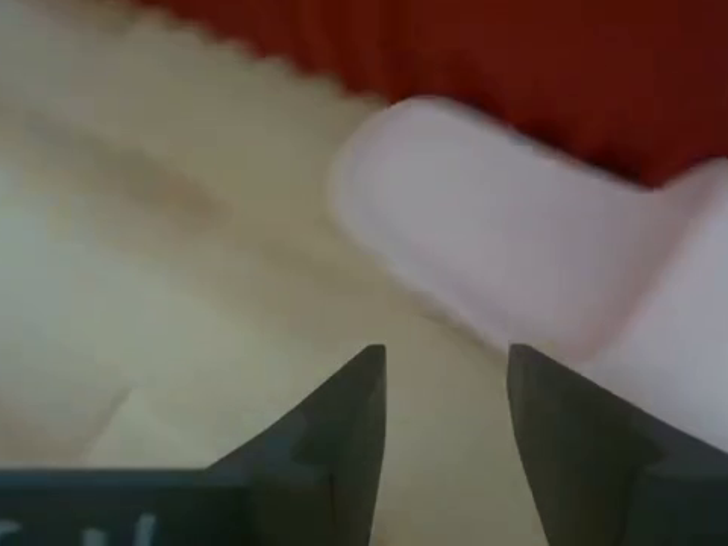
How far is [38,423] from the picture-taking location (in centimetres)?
21.8

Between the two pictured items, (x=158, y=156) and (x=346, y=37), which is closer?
(x=346, y=37)

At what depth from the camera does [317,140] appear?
0.853ft

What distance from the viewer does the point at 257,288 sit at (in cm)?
23.0

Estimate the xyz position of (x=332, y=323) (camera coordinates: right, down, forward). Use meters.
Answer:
(-0.013, 0.022, 0.218)

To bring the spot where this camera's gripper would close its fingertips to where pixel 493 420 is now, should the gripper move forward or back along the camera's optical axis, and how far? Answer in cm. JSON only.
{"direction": "forward", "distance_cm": 8.4}

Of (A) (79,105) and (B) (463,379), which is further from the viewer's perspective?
(A) (79,105)

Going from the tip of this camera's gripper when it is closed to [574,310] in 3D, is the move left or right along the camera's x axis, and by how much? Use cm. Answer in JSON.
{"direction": "right", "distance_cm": 6.1}

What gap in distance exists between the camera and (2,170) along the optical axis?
28.2 cm

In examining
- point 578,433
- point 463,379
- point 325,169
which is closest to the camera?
point 578,433

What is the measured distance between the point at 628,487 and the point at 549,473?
0.94 inches

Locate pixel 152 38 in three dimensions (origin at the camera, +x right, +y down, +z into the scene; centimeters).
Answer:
(-12.8, -14.2, 31.1)

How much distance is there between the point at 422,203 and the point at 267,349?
0.092m

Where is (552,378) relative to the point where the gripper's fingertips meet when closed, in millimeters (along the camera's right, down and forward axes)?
(13, -1, -24)

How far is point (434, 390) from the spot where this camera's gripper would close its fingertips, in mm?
97

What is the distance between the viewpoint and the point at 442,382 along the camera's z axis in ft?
0.658

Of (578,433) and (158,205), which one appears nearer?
(578,433)

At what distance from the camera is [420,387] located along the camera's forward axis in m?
0.201

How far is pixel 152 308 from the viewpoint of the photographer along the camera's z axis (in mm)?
234

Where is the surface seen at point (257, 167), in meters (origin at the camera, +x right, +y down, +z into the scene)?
(-0.054, -0.054, 0.259)

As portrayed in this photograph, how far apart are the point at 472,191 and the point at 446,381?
8.1cm

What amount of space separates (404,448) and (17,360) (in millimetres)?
177

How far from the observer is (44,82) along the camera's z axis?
0.307 metres

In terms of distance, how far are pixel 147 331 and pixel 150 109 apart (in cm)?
13.2

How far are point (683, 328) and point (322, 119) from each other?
0.197 metres

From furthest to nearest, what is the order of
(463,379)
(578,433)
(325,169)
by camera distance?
(325,169), (463,379), (578,433)

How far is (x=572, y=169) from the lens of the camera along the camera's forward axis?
0.197 meters
